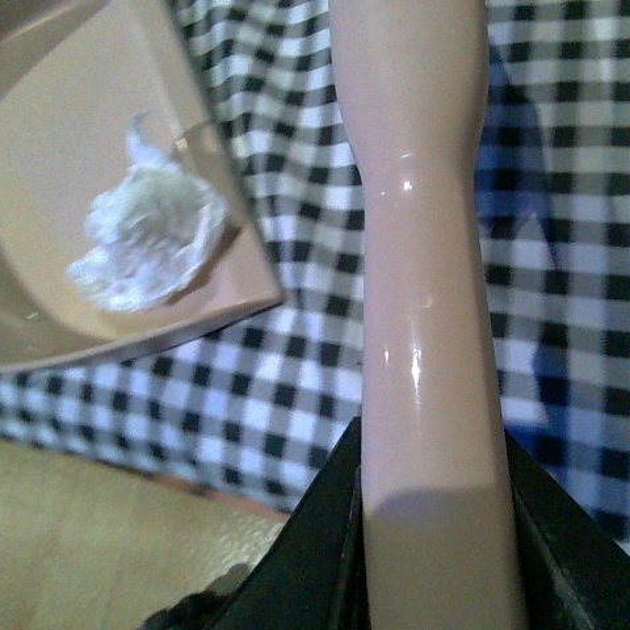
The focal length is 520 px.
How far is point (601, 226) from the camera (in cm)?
19.3
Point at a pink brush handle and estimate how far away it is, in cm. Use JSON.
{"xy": [419, 263], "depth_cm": 9.1}
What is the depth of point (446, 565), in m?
0.071
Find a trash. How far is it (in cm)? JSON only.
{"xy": [150, 236], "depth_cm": 21.8}
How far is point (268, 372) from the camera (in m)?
0.204
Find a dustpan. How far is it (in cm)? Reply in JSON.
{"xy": [38, 158], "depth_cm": 25.8}
